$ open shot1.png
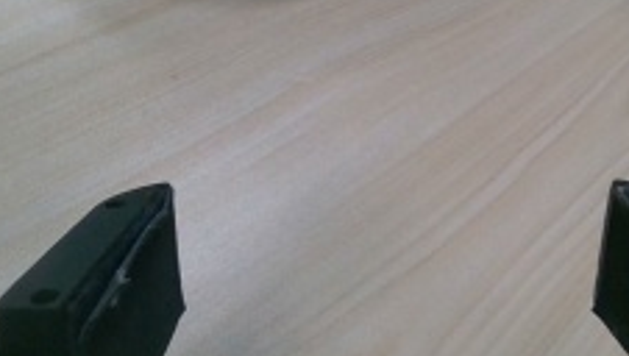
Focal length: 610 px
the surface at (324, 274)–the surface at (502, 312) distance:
0.052 m
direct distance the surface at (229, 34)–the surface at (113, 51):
0.036 m
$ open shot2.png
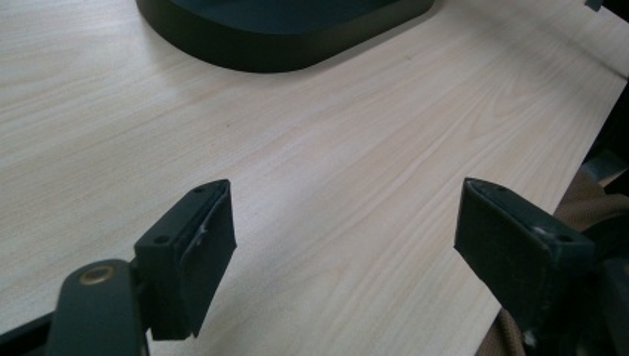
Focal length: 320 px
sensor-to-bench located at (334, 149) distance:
0.190 m
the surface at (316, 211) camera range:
0.166 m
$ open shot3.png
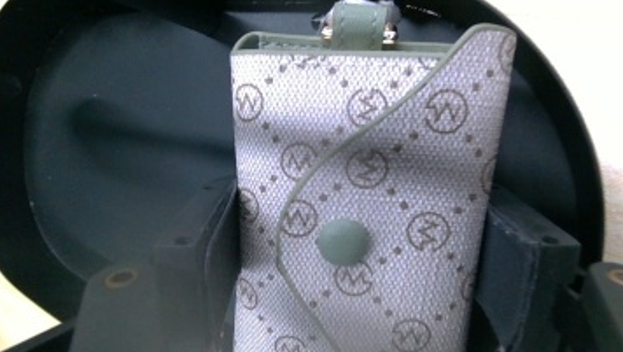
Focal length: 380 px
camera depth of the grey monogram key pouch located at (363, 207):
0.075 m
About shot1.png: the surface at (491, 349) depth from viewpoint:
0.161 m
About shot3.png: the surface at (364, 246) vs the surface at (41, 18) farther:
The surface at (41, 18)
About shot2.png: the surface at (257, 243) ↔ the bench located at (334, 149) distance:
0.073 m
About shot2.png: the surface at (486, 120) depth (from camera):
0.242 m
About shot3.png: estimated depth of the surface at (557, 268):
0.066 m
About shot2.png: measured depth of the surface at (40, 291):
0.119 m
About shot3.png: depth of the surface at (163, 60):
0.177 m
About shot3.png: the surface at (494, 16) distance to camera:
0.089 m
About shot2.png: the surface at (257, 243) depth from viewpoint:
0.150 m
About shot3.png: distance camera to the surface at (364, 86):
0.070 m
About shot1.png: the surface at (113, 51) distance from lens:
0.177 m
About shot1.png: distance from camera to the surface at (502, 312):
0.167 m
